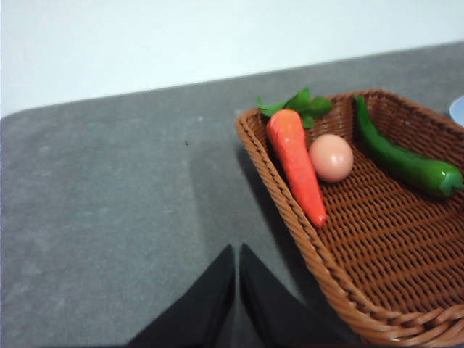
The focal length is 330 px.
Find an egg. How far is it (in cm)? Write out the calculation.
Pixel: (330, 154)
Opposite edges: (324, 135), (339, 180)
Span in pixels = √((339 - 324)² + (180 - 135)²) = 47 px
Real span ≈ 4.9 cm
Distance from the camera = focal length × real span / span in pixels = 330 × 4.9 / 47 = 34.4 cm
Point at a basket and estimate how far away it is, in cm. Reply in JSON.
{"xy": [384, 259], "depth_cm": 25.5}
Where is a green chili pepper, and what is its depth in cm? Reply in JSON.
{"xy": [437, 177], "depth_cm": 28.4}
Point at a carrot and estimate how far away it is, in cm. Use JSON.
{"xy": [286, 132], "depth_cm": 33.8}
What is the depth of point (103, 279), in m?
0.281
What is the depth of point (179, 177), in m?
0.403
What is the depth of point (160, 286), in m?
0.268
